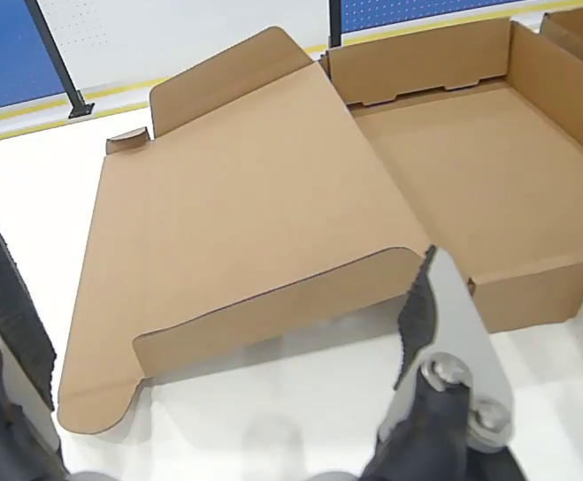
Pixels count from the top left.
Distance of the spot at (107, 328) relative to the spot at (97, 357), in inches? Return JSON.
Answer:
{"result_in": 1.0}
Taking the spot at (229, 247) as the closer one, how much farther is the spot at (19, 42), in inches? Return JSON.
Answer:
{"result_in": 66.6}
What's the distance from my viewpoint to the spot at (97, 357), in inches? Return JSON.
Answer:
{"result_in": 11.6}
